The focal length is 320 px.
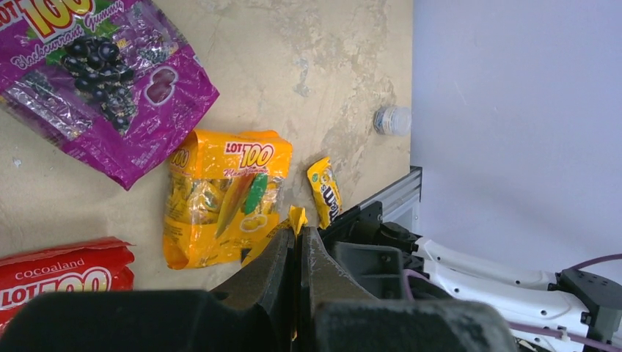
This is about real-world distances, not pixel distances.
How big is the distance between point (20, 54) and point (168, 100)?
0.103 meters

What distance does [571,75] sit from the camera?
552 mm

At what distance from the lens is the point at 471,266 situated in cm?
46.7

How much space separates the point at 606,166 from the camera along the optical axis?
1.823 feet

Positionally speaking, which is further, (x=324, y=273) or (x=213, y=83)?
(x=213, y=83)

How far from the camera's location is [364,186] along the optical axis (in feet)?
2.177

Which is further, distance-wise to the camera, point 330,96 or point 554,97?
point 554,97

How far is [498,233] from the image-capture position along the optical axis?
2.387ft

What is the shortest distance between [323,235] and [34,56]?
1.488ft

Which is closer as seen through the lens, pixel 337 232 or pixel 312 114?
pixel 312 114

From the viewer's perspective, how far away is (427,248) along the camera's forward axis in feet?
1.673

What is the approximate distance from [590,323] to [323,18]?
1.717 ft

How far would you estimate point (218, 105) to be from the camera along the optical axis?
390mm

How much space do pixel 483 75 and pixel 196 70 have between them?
0.591 meters

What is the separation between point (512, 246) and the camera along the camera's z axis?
2.337ft

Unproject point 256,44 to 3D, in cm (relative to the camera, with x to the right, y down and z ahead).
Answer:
(-7.8, -17.6, 41.2)

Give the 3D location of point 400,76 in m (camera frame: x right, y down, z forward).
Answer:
(0.186, -0.224, 0.688)
